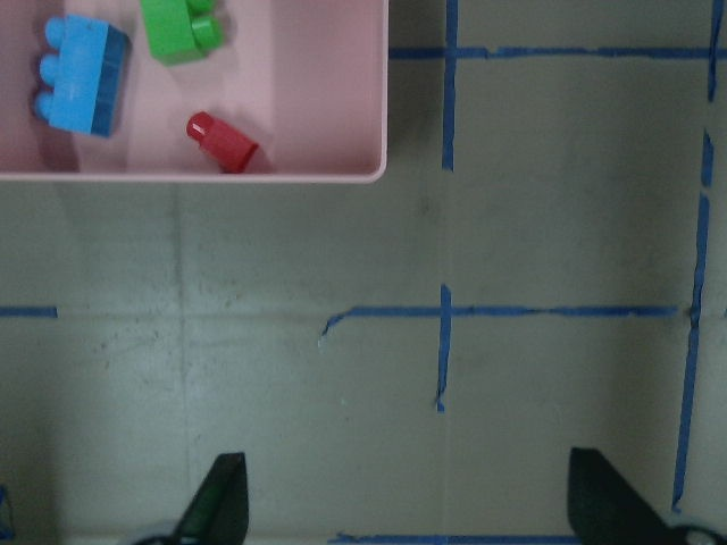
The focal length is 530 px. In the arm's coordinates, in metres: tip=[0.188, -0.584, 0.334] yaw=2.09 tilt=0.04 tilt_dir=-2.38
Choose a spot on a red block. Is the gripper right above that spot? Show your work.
Red block: pixel (223, 142)
Where the gripper would land: (383, 306)
Offset right in the image ≈ -0.135 m
Offset up in the image ≈ 0.151 m
Image right, in the arm's axes = (cos(yaw), sin(yaw)) = (cos(2.09), sin(2.09)) = (-0.496, 0.868)
Image up, in the arm's axes = (-sin(yaw), cos(yaw)) = (-0.868, -0.496)
Move = offset right * image right + offset up * image up = -0.135 * (-0.496, 0.868) + 0.151 * (-0.868, -0.496) = (-0.064, -0.192) m
Goal = tip + move = (0.188, -0.584) + (-0.064, -0.192) = (0.124, -0.776) m
Distance to move = sqrt((-0.064)^2 + (-0.192)^2) = 0.202 m
Lined up (within 0.02 m)? 0.202 >= 0.02, so no
